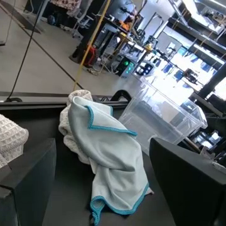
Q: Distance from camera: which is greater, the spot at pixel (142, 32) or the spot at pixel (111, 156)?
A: Probably the spot at pixel (142, 32).
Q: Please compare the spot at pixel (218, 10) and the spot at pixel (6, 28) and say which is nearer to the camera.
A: The spot at pixel (6, 28), I think.
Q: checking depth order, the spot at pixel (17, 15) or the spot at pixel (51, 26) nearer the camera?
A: The spot at pixel (17, 15).
